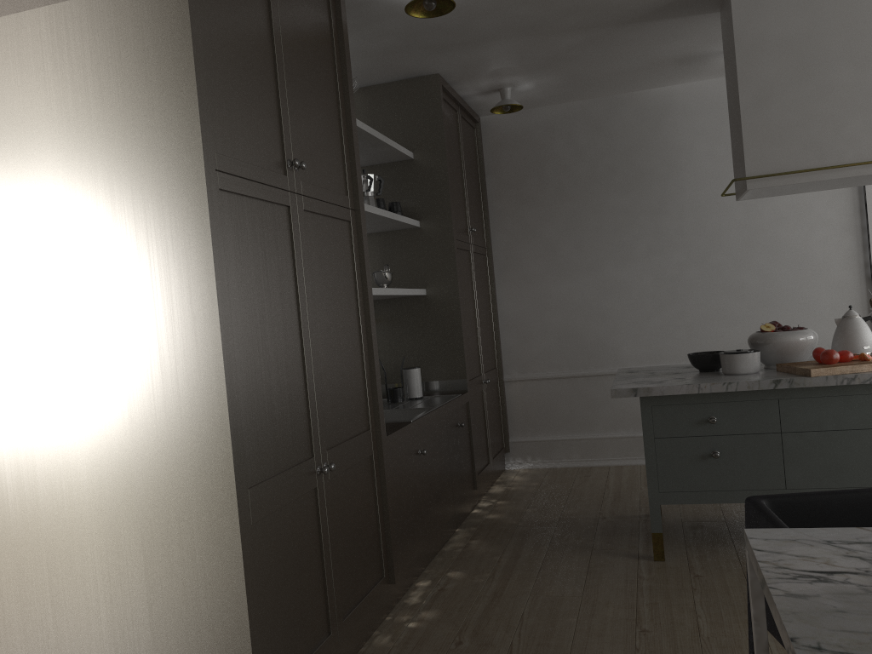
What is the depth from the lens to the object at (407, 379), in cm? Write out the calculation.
Edges: (403, 359), (409, 400)
True size parallel to the image plane ≈ 21.6 cm
Apparent size = sqrt((409 - 403)^2 + (400 - 359)^2) = 41 px
Focal length ≈ 760 px
Distance from the camera = focal length * true size / apparent size = 760 * 21.6 / 41 = 400.4 cm
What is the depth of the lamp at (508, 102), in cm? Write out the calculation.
Edges: (491, 108), (523, 108)
True size parallel to the image plane ≈ 18.8 cm
Apparent size = 523 - 491 = 32 px
Distance from the camera = focal length * true size / apparent size = 760 * 18.8 / 32 = 446.5 cm
